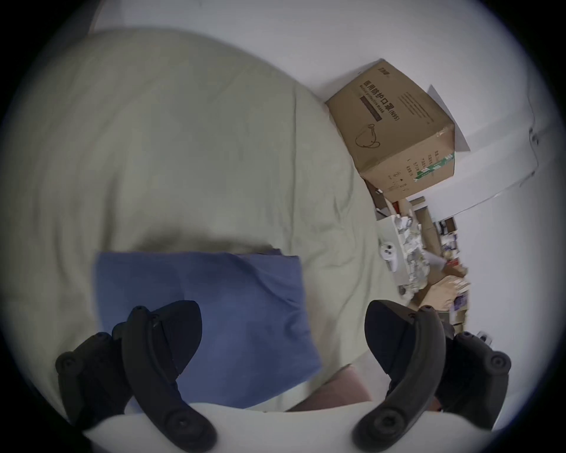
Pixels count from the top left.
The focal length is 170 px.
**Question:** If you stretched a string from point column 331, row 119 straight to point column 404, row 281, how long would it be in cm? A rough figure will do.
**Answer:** Approximately 83 centimetres.

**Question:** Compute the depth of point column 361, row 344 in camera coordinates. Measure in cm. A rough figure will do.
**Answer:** Approximately 30 centimetres.

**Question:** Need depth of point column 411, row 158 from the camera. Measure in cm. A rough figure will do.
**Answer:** Approximately 54 centimetres.

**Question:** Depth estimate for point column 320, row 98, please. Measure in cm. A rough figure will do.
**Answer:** Approximately 81 centimetres.

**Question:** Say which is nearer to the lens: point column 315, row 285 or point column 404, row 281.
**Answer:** Point column 315, row 285.

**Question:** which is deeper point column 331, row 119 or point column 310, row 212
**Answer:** Point column 331, row 119.

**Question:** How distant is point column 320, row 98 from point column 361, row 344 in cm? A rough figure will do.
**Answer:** Approximately 117 centimetres.

